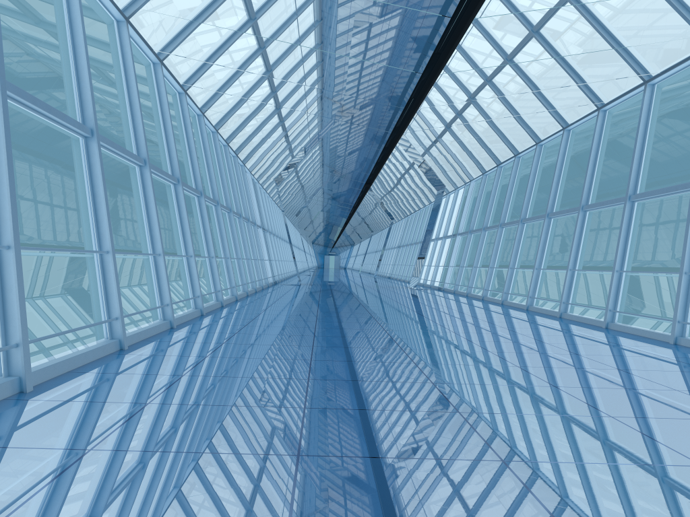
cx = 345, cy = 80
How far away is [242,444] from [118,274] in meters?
22.9

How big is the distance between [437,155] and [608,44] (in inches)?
324

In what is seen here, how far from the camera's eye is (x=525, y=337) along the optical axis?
7.99m

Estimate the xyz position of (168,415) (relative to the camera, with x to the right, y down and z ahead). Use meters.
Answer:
(-1.06, 2.01, 3.43)

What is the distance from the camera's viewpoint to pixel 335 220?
38.9m

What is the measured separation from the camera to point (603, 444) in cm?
314

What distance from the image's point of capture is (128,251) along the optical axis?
23.2 m

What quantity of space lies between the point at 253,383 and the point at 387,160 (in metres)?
11.0

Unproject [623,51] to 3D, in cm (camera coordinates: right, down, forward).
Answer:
(424, -45, 869)

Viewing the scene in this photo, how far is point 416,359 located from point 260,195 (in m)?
19.3

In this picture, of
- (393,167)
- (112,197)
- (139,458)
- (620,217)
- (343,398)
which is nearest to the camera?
(139,458)

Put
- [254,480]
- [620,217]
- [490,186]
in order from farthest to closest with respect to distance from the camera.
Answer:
[490,186]
[620,217]
[254,480]

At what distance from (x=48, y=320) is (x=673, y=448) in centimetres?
2997

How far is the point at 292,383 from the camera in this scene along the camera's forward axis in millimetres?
4451

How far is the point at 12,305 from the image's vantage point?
404 centimetres

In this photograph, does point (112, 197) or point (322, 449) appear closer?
point (322, 449)

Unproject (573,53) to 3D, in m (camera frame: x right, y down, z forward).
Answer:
(3.35, -0.40, 8.35)

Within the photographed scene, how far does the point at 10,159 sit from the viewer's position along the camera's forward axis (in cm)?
437

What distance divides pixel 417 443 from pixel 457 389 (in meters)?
1.55

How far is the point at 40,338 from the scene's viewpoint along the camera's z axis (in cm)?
429

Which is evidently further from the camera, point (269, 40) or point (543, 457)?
point (269, 40)

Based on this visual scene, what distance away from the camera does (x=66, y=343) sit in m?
25.7

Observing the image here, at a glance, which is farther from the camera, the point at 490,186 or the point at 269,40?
the point at 490,186
